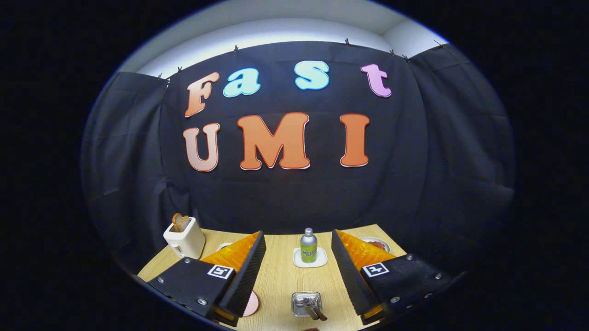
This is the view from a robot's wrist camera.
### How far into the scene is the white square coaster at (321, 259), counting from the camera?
488 mm

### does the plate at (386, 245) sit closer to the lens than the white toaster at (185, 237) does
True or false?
false

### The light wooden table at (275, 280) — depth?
384 mm

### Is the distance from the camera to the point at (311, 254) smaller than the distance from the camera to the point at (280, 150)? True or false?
true

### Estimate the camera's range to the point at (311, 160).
730 mm

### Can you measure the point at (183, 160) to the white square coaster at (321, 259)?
1004 mm

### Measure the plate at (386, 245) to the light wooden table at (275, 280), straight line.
456 mm

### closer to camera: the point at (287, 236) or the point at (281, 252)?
the point at (281, 252)

